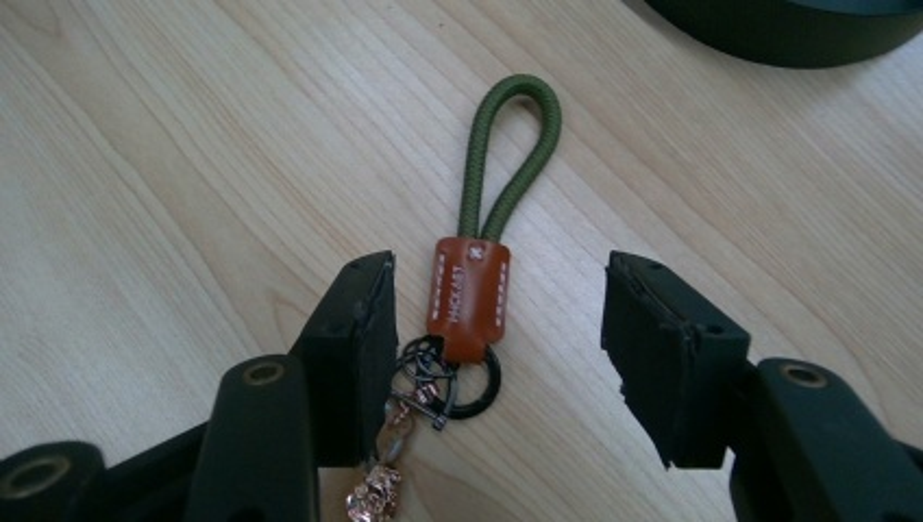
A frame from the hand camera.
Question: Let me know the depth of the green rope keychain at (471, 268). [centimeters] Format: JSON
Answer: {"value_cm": 15.3}

